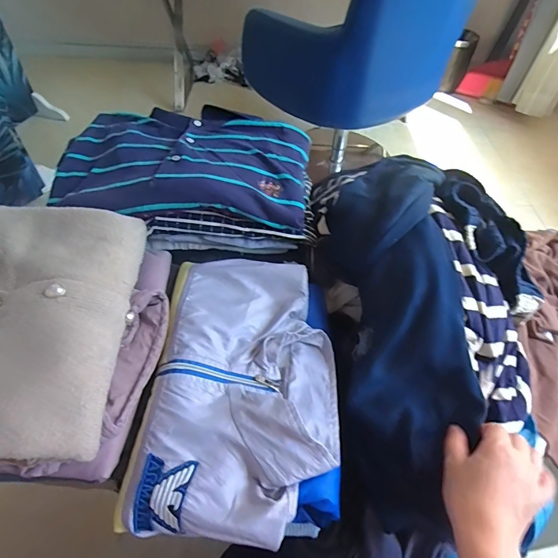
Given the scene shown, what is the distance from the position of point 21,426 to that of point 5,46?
191.0 cm

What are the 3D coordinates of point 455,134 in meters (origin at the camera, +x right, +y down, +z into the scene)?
(0.863, -0.708, 1.827)

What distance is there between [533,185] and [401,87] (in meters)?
0.826

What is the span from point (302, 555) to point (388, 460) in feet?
0.428

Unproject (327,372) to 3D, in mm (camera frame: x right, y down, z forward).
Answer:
(59, 114, 452)

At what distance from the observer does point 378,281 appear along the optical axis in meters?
0.457

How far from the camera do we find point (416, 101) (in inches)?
49.17

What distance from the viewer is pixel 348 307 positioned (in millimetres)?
559

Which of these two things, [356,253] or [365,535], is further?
[356,253]

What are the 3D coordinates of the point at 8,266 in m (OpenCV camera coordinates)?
(-0.283, -0.013, 0.390)

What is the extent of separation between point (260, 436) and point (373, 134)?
167.4 cm

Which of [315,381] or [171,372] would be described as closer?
[171,372]

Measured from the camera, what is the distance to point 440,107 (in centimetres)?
198.2

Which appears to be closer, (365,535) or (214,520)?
(214,520)

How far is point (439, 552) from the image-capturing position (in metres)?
0.382

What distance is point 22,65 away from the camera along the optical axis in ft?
5.422

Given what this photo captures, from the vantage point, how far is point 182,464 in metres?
0.348

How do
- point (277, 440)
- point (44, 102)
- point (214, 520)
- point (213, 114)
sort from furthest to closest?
point (44, 102) → point (213, 114) → point (277, 440) → point (214, 520)

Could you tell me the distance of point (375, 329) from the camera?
0.455 meters

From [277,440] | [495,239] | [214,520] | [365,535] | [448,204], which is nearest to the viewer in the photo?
[214,520]

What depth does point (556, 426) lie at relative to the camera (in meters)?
0.493

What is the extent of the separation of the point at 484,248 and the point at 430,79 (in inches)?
37.98

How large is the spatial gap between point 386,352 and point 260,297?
0.165 meters
